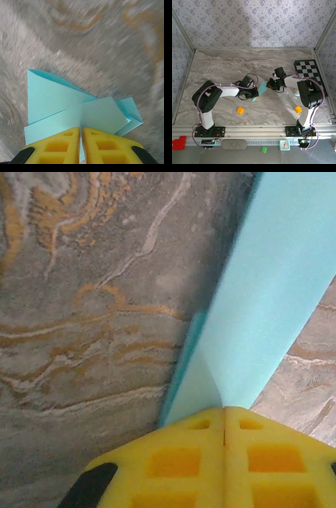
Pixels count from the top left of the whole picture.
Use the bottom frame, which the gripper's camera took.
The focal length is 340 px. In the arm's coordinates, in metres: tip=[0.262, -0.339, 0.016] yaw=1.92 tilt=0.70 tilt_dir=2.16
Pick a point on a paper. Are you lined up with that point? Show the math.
Paper: at (309, 237)
Where the gripper would land if it went straight down: (217, 424)
Gap right in the image: about 0.029 m
Gap up in the image: about 0.049 m
Image right, in the arm's axes = (cos(yaw), sin(yaw)) = (cos(1.92), sin(1.92)) = (-0.342, 0.940)
Image up, in the arm's axes = (-sin(yaw), cos(yaw)) = (-0.940, -0.342)
Move = gap right * image right + gap up * image up = 0.029 * (-0.342, 0.940) + 0.049 * (-0.940, -0.342) = (-0.056, 0.011) m
New position = tip + move = (0.262, -0.339) + (-0.056, 0.011) = (0.206, -0.328) m
Distance to move = sqrt((-0.056)^2 + 0.011^2) = 0.057 m
Lined up (within 0.02 m)? 0.057 >= 0.02, so no
